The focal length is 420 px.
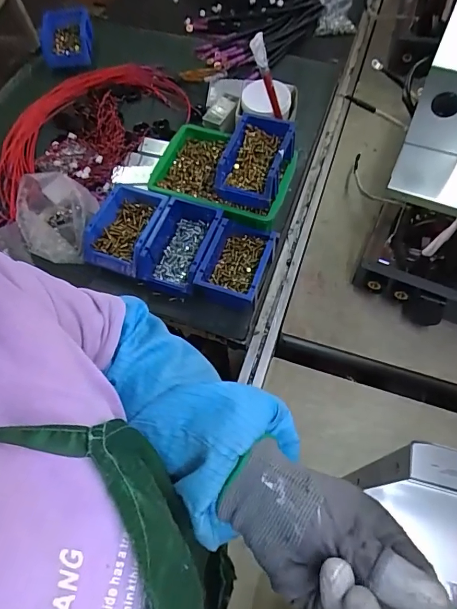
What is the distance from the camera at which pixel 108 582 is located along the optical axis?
22.0 centimetres

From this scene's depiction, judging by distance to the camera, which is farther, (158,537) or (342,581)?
(158,537)

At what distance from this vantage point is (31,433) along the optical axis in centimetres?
20.6

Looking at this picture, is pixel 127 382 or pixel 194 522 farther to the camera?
pixel 127 382

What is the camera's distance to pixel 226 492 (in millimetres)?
293

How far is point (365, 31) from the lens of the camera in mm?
1101

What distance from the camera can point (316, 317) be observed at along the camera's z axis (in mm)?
741

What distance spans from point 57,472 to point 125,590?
7.0cm

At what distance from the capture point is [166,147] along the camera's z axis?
2.809 feet

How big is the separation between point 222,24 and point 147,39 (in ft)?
0.67

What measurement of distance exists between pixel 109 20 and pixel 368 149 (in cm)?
78.1

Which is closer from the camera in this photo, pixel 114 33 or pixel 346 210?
pixel 346 210

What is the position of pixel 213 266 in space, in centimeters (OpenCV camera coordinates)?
(-2.4, -6.8, 72.4)

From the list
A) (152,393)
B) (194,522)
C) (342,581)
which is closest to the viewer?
(342,581)

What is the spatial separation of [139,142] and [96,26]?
0.53 m

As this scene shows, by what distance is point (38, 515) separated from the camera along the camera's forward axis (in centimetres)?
20.3

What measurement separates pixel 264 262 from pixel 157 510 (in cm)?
50.3

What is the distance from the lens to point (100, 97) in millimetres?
934

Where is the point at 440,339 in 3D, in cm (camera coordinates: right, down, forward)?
(35.9, 5.8, 69.3)

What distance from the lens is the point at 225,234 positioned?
75.2 centimetres

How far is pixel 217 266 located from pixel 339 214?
29.6cm

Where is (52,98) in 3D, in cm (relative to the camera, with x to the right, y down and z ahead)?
(-40.2, -47.4, 94.6)

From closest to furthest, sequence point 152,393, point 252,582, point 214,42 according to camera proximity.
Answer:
point 152,393
point 252,582
point 214,42
